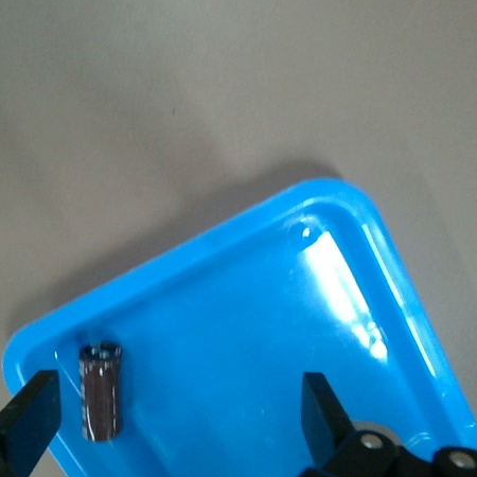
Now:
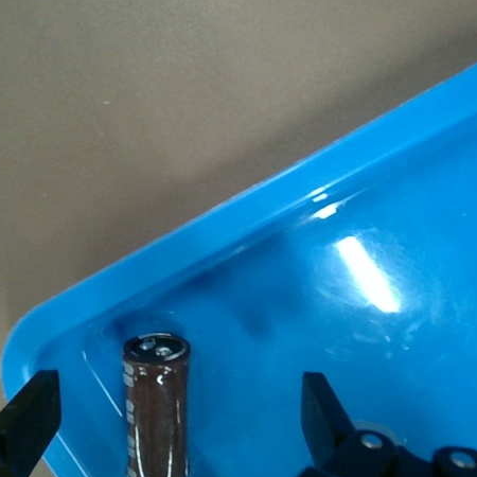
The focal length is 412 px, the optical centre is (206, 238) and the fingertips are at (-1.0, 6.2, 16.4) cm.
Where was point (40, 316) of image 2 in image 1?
[27, 333]
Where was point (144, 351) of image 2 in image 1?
[92, 355]
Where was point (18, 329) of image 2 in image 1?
[13, 341]
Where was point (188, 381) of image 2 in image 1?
[121, 372]
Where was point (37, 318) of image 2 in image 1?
[25, 335]
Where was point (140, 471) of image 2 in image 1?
[89, 428]
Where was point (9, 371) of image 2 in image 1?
[7, 368]
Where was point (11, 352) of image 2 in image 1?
[8, 355]
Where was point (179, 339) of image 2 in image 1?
[116, 346]
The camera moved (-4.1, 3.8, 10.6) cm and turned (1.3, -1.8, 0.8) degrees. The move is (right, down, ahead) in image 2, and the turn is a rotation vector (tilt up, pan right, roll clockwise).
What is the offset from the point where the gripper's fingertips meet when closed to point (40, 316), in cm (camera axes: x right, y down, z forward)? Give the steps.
In image 1: (27, 333)
Lens distortion: small
With the camera's turn undone = (27, 333) rotated by (-1.3, 1.8, -0.8) degrees = (43, 344)
Shift in y = 344 − 316 = 28 px
Pixels from centre = 344 − 238 = 106 px
Depth = (focal length × move down − pixels from centre × move ahead) ÷ shift = (412 × 3.8 − 106 × 10.6) ÷ 28 = (1565.6 − 1123.6) ÷ 28 = 442 ÷ 28 = 15.8 cm
Right of the camera = (x − centre x) × depth ÷ focal length = (40 − 206) × 15.8 ÷ 412 = -6.4 cm
Down from the camera = (y − centre y) × depth ÷ focal length = (316 − 238) × 15.8 ÷ 412 = 3.0 cm
Offset = (right, down, depth) − fingertips = (-6.4, 3.0, 15.8) − (-1.0, 6.2, 16.4) = (-5.4, -3.2, -0.6) cm
Between the fingers? no
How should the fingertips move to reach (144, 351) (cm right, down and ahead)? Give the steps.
In image 1: (92, 355)
Lens distortion: small
With the camera's turn undone = (92, 355) rotated by (-1.3, 1.8, -0.8) degrees = (107, 366)
Shift in x = 107 − 144 = -37 px
Pixels from centre = 107 − 206 = -99 px
Depth = (focal length × move right − pixels from centre × move ahead) ÷ shift = (412 × (-4.1) − (-99) × 10.6) ÷ (-37) = (-1689.2 − (-1049.4)) ÷ (-37) = -639.8 ÷ (-37) = 17.3 cm
Right of the camera = (x − centre x) × depth ÷ focal length = (144 − 206) × 17.3 ÷ 412 = -2.6 cm
Down from the camera = (y − centre y) × depth ÷ focal length = (351 − 238) × 17.3 ÷ 412 = 4.7 cm
Offset = (right, down, depth) − fingertips = (-2.6, 4.7, 17.3) − (-1.0, 6.2, 16.4) = (-1.6, -1.5, 0.9) cm
Between the fingers? maybe
